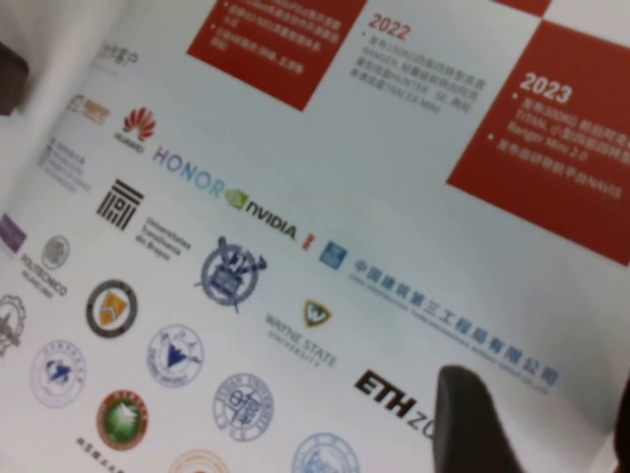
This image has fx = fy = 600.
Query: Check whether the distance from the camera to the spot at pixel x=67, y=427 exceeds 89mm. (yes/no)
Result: Yes
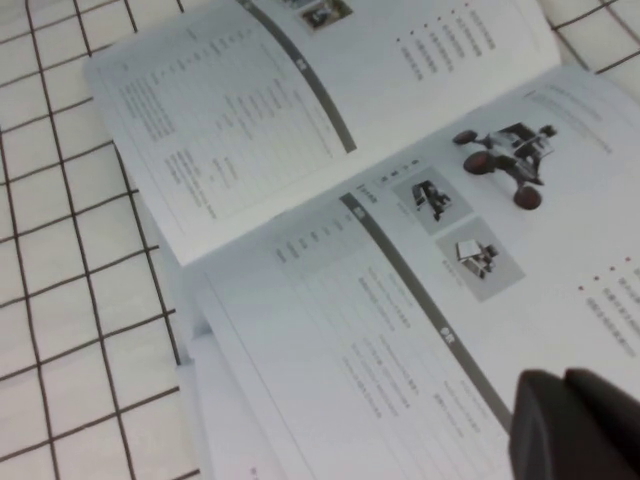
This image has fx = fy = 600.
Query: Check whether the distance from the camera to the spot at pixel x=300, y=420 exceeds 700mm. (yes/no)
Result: No
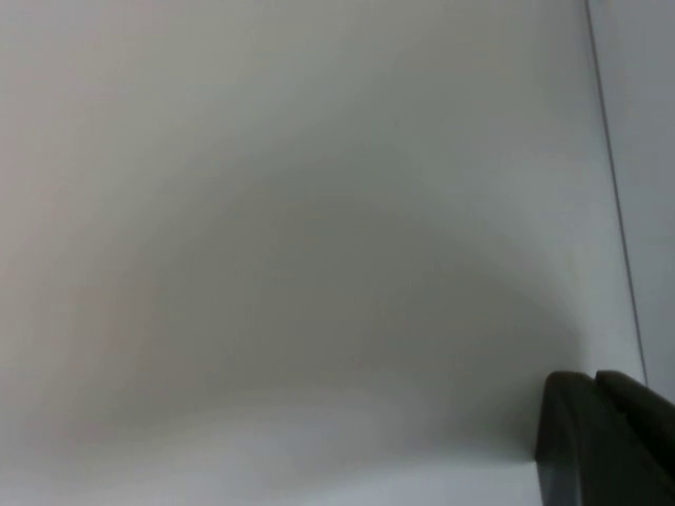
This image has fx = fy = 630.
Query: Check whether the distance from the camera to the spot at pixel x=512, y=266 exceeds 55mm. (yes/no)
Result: Yes
